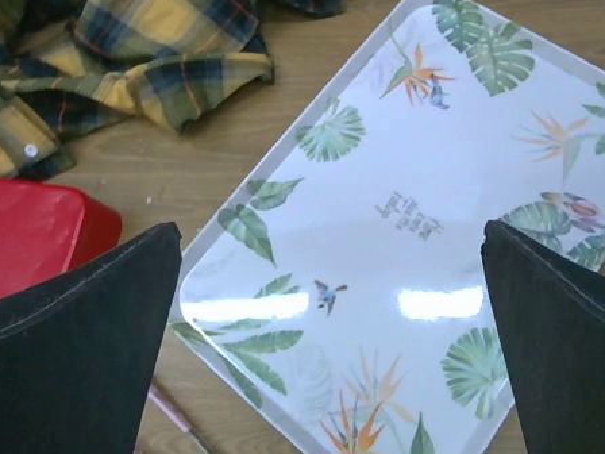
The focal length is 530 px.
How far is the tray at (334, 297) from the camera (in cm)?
50.5
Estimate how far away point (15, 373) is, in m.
0.08
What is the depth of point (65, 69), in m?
0.58
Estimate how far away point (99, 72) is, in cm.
56.2
